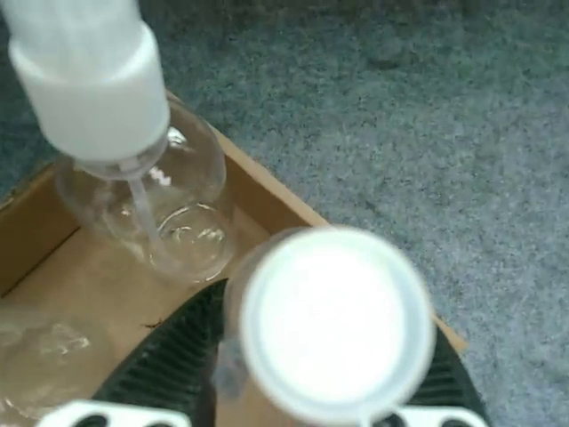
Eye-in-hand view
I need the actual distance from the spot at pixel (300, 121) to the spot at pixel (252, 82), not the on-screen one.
~0.033m
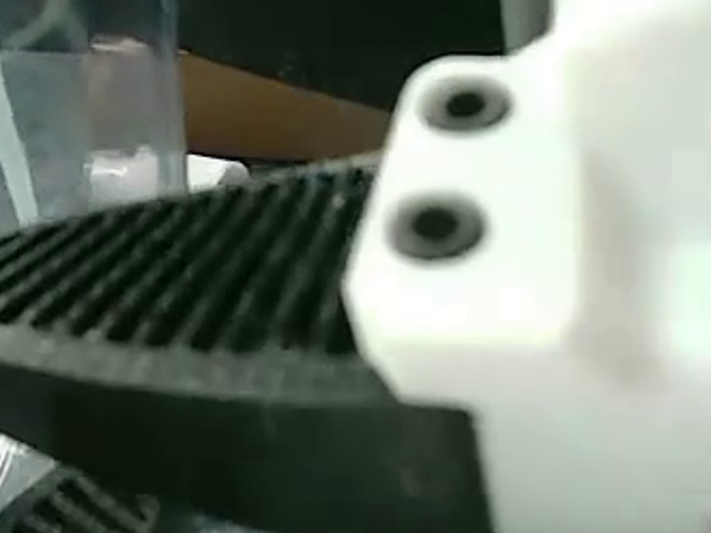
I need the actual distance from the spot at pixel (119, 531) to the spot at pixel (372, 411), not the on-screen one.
~0.041m
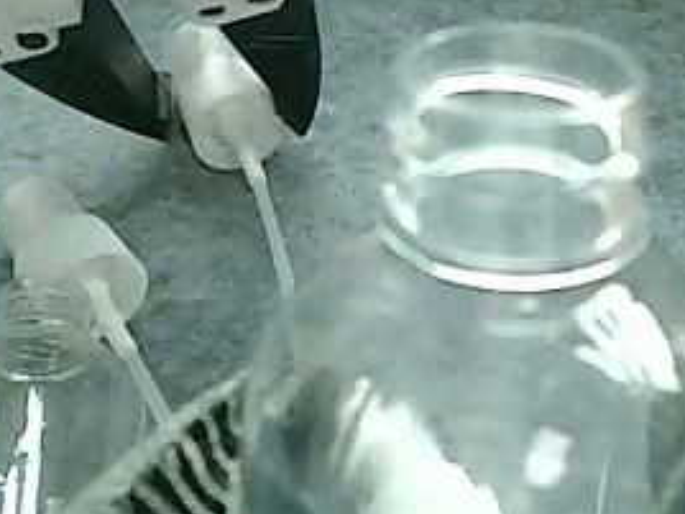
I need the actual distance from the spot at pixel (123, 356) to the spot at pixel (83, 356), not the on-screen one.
~0.009m
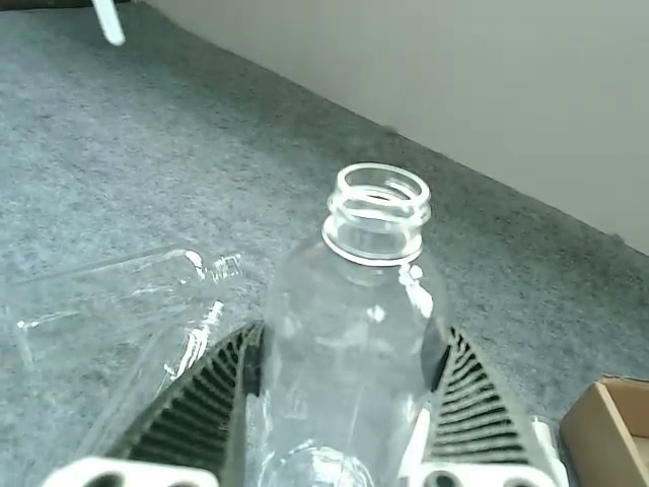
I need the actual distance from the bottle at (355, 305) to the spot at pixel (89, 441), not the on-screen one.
~0.161m
